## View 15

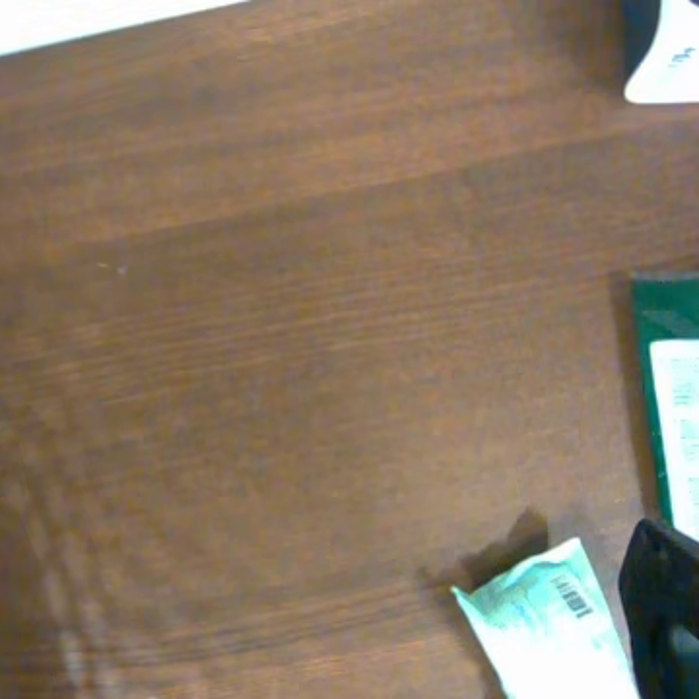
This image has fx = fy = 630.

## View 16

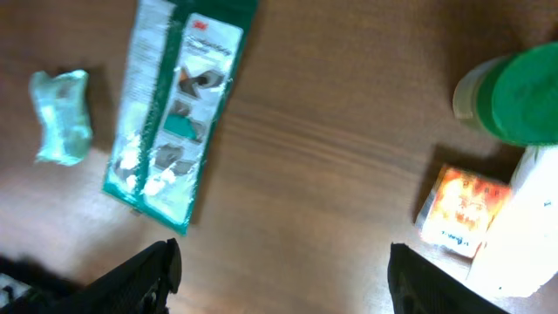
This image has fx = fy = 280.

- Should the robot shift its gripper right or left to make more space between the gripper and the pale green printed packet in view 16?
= right
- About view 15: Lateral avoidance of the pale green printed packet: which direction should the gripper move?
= left
